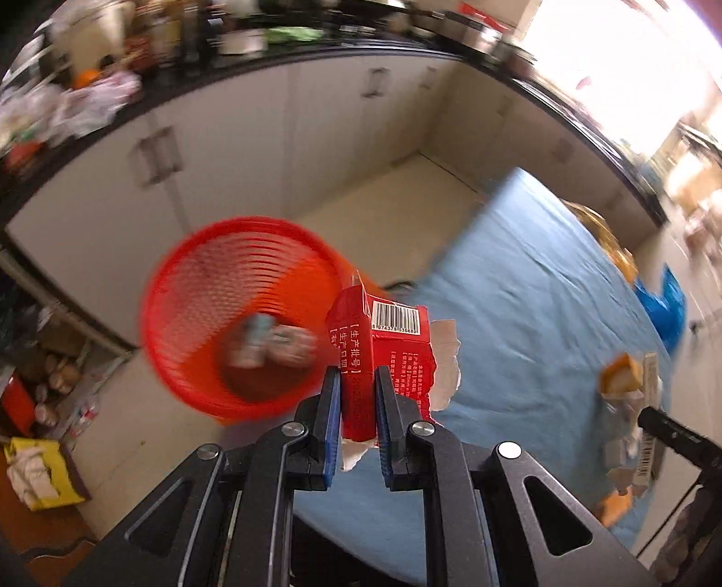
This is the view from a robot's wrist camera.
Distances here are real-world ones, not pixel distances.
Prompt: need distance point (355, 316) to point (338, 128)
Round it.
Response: 99cm

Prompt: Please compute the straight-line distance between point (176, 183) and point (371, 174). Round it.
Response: 105cm

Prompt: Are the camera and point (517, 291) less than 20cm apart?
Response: no

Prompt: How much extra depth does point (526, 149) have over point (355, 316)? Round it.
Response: 108cm

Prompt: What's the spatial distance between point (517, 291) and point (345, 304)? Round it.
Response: 29cm

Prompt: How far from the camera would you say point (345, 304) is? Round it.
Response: 13cm

